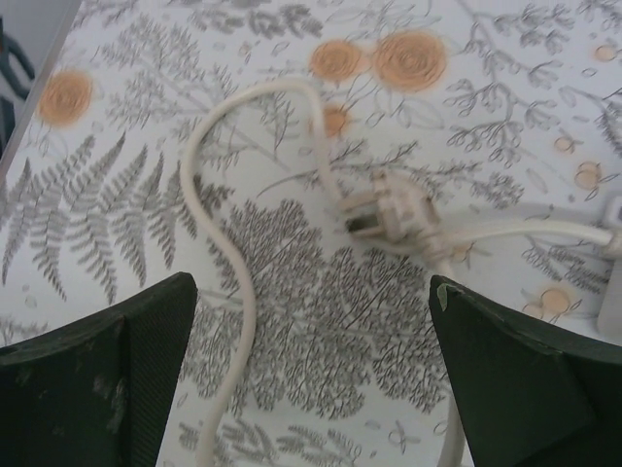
Which one is deeper in the image, the surface at 579,73 or the surface at 452,436?
=> the surface at 579,73
closer to camera: the white plug near 391,215 or the surface at 99,433?
=> the surface at 99,433
Please report how much more distance separates the camera from the surface at 114,286 than from the surface at 454,389. No need to be exact. Write numbers in words.
=> nine centimetres
Check whether the distance from the camera to the surface at 537,353 is below 3 centimetres. Yes or no?
=> no
Q: distance between the white plug near 391,215 and the surface at 537,353? No need to be exact. Write numbers in words.
=> ten centimetres
What depth does the camera see the surface at 233,193 at? No need to be exact. Write numbers in words.
=> twenty-one centimetres
